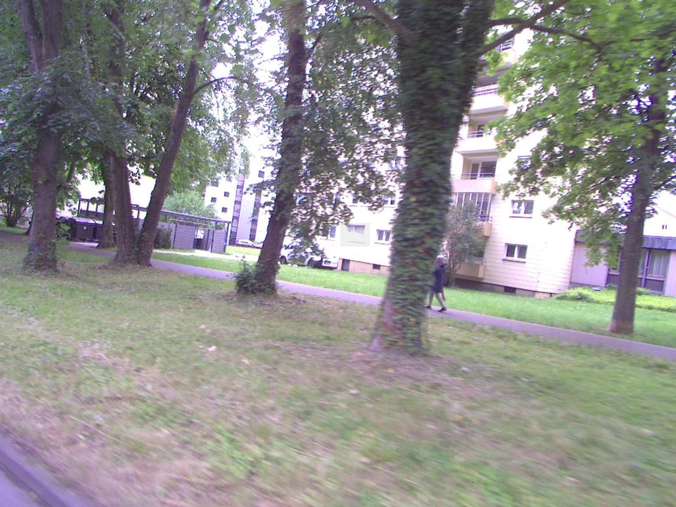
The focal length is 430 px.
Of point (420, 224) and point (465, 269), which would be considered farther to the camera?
point (465, 269)

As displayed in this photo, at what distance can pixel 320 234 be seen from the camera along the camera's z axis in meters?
9.55

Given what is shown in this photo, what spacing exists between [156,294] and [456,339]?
674 centimetres

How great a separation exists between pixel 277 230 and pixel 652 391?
8.97 metres

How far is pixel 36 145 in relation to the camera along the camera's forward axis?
10.3 meters

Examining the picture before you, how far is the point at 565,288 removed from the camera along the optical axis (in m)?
27.4

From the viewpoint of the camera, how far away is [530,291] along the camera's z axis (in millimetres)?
24653

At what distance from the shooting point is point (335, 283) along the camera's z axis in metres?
20.2

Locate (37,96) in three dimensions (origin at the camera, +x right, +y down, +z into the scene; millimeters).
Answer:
(-6337, -3198, 9625)

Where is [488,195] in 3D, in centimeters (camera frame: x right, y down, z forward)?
(969, -356, 2721)

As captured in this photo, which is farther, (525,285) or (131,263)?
(525,285)

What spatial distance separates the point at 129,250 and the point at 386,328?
470 inches

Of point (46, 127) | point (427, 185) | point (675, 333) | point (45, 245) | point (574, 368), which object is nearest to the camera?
point (427, 185)

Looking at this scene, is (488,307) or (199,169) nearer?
(488,307)

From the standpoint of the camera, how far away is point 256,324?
7938 mm

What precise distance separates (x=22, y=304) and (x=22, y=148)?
4.93 meters

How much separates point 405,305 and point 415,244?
798mm

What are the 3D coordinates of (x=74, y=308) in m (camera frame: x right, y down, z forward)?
(-4.41, 0.89, 7.53)

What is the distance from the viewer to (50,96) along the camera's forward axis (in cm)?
952

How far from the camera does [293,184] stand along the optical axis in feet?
31.2

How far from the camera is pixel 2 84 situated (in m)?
10.2

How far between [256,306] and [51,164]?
5694 millimetres

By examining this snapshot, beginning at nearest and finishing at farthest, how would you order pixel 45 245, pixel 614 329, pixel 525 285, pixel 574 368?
pixel 574 368 → pixel 45 245 → pixel 614 329 → pixel 525 285
